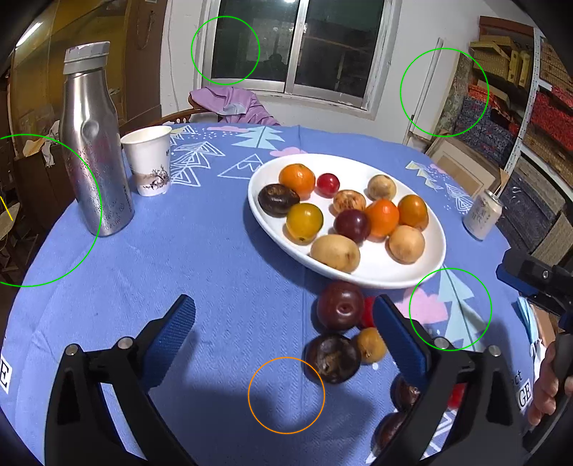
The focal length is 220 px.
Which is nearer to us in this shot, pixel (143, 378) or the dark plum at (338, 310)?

pixel (143, 378)

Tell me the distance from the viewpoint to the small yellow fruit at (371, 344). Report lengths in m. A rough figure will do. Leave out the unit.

0.14

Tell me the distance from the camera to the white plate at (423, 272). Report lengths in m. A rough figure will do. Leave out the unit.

0.19

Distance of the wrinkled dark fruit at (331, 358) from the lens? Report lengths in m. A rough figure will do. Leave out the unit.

0.13

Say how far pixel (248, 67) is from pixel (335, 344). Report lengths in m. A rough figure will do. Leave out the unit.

1.51

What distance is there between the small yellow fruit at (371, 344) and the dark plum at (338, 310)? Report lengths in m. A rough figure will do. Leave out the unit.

0.04

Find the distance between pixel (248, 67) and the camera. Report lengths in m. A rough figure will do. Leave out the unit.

1.09

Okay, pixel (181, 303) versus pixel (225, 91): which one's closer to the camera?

pixel (181, 303)

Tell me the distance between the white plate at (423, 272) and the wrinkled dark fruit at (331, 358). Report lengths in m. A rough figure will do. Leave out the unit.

0.13

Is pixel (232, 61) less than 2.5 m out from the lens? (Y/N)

Y

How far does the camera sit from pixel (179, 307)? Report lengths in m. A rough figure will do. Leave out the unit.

0.09

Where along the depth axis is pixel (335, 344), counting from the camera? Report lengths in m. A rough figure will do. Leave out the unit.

0.14

